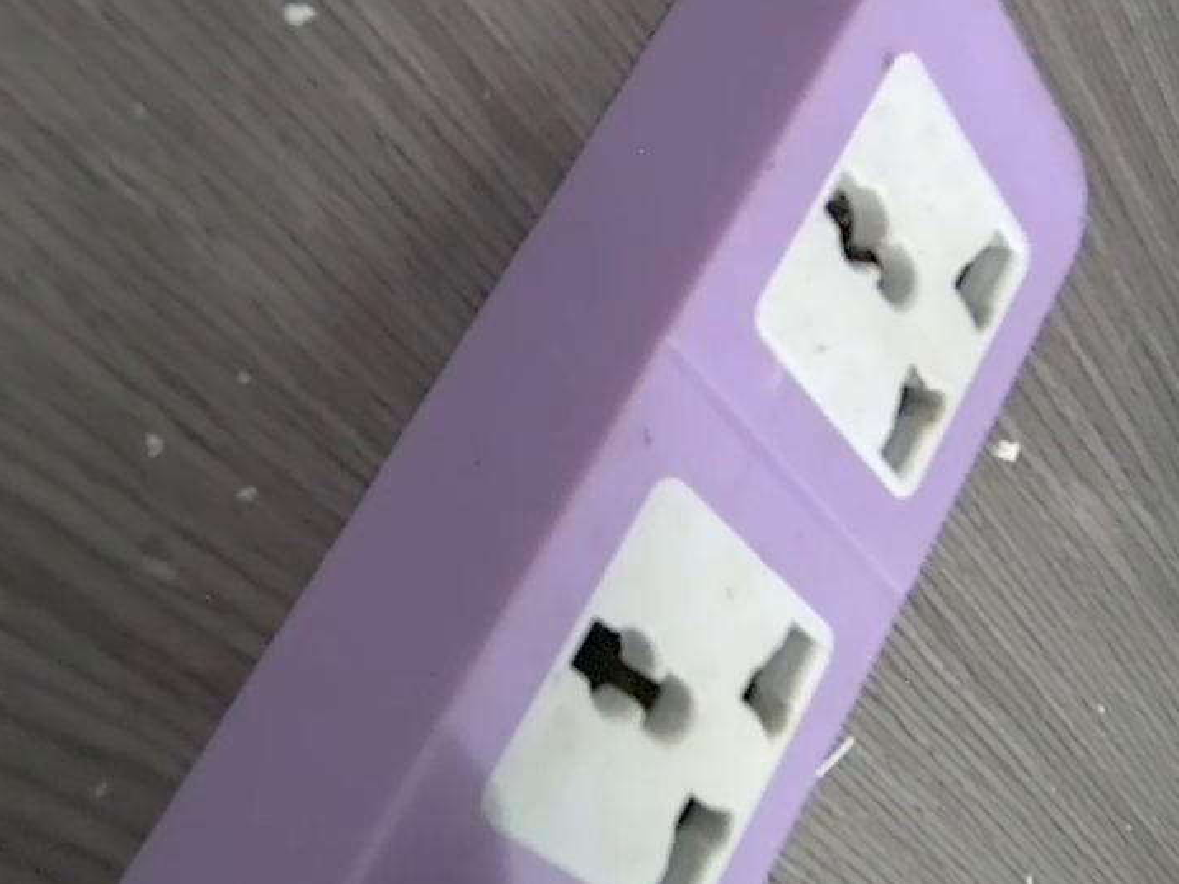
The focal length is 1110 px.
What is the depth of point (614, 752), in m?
0.096
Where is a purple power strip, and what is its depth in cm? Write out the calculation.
Location: (614, 381)
Edge pixels: (320, 567), (776, 855)
Size in the image = √((776 - 320)² + (855 - 567)²) = 539 px
True size ≈ 5.1 cm
Depth = focal length · true size / size in the image = 1110 · 5.1 / 539 = 10.5 cm
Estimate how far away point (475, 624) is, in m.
0.092
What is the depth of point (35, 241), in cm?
9.7
